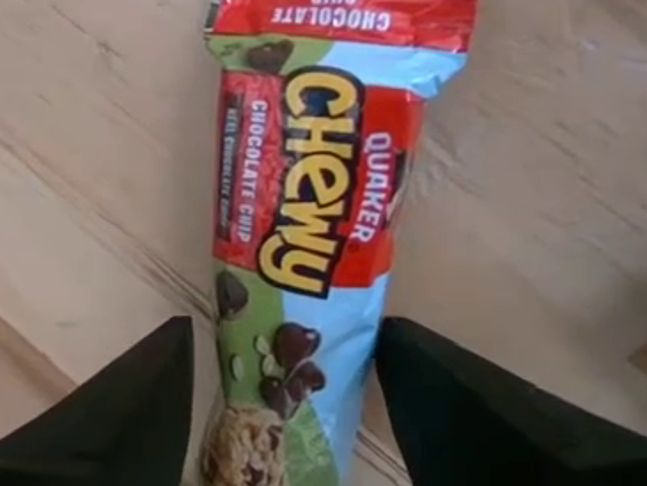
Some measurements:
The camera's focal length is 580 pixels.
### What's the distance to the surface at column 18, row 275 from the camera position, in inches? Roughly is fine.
4 inches

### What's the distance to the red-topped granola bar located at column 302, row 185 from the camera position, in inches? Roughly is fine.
3 inches

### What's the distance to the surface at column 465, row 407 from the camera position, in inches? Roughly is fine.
3 inches

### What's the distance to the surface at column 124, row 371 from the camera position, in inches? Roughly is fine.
3 inches

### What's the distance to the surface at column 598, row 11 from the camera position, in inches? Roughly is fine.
3 inches

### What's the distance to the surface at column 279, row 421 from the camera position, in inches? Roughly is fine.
3 inches

